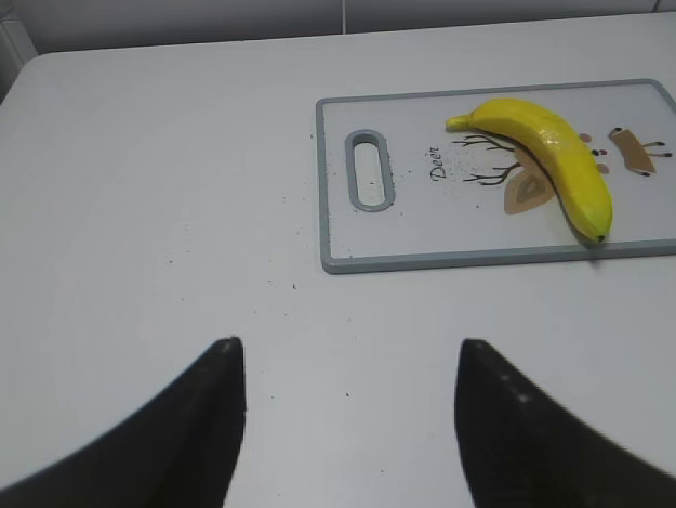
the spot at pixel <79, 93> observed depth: 58.6 cm.
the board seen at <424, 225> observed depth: 44.0 cm.
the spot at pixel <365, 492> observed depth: 32.0 cm.
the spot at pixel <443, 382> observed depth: 36.0 cm.
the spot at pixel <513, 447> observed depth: 8.7 cm.
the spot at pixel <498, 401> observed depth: 9.3 cm.
